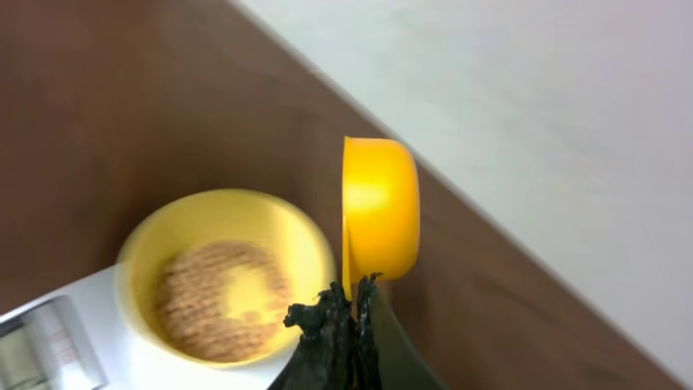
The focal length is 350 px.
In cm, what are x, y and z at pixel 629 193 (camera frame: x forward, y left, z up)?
(35.6, -29.4, -0.1)

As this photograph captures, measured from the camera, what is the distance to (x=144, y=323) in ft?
0.59

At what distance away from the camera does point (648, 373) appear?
0.37m

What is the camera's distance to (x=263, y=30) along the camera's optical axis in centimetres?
61.6

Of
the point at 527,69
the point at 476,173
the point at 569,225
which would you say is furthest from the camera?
the point at 476,173

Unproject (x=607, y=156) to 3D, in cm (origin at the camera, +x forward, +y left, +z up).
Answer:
(35.7, -27.2, 3.7)

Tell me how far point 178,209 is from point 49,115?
23.9 centimetres

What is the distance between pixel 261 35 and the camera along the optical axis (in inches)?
23.65

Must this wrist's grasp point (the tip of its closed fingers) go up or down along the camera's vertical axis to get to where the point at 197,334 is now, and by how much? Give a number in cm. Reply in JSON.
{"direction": "down", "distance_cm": 5.3}

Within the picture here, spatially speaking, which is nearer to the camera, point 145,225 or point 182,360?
point 182,360

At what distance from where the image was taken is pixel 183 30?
534 mm

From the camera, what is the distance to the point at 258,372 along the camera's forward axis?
0.716ft

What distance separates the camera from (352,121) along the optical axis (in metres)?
0.51

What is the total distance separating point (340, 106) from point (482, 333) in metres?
0.35

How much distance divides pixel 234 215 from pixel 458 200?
309 mm

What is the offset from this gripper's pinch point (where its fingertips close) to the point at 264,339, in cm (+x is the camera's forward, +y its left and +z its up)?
(13.4, 5.1, -6.1)

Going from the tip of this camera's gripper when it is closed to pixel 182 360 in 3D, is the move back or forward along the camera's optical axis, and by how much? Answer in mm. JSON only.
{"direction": "forward", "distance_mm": 77}

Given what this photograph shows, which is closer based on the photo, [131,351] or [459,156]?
[131,351]

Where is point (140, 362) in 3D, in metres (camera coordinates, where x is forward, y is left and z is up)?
(0.211, 0.123, -0.103)

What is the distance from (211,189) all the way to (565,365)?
0.39 m

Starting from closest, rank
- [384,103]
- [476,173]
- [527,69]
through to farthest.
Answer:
1. [527,69]
2. [476,173]
3. [384,103]

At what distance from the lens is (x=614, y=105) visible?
13.33 inches

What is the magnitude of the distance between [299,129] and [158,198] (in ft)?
0.65

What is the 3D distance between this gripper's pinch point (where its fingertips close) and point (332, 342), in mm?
26

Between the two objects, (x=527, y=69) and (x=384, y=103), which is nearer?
(x=527, y=69)

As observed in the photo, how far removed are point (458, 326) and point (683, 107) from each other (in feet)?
0.92

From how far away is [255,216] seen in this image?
10.27 inches
